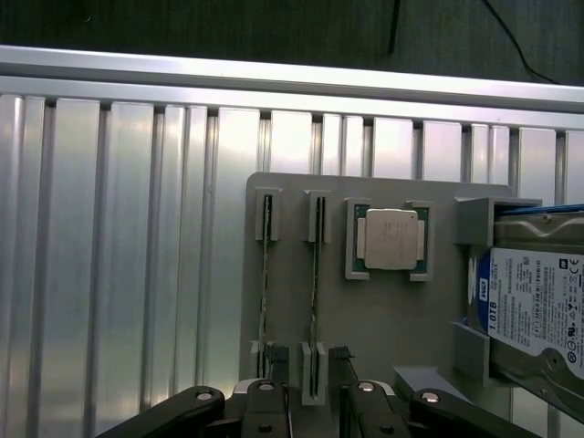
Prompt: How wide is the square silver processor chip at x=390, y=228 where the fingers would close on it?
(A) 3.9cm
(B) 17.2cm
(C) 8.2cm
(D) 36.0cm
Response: (A)

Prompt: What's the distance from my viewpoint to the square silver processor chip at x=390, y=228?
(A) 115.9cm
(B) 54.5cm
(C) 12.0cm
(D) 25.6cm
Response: (D)

